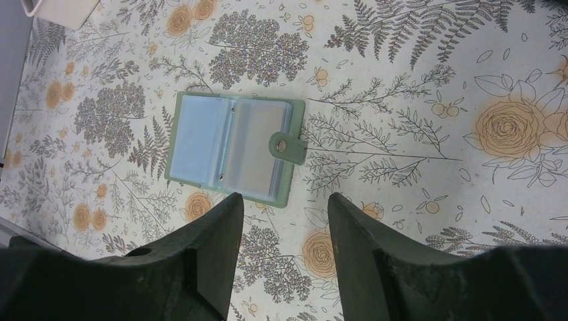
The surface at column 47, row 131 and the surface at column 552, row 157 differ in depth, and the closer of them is the surface at column 552, row 157.
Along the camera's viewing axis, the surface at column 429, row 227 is 0.22m out.
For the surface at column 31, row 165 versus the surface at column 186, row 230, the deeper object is the surface at column 31, row 165.
